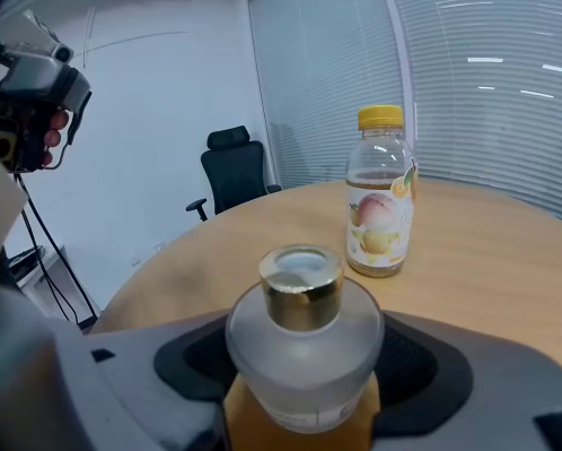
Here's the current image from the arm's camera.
Prompt: Checking: how far is the gold collar @ (305, 308) from the yellow cap @ (380, 118)?
Response: 14.8 cm.

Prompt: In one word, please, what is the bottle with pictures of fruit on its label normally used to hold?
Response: Drink

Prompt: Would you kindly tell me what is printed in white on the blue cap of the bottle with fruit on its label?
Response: The cap is yellow, not blue.

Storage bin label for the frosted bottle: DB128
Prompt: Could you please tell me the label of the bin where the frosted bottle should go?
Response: The frosted bottle should go in the bin labelled DB128.

Prompt: Estimate the camera's range to the gold collar @ (305, 308).
Response: 6.3 cm.

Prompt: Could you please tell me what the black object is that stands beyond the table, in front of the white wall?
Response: It is a black office chair.

Prompt: Quick sanity check: the point at (219, 72) more than 80 cm out from the camera? True or false?
Response: True.

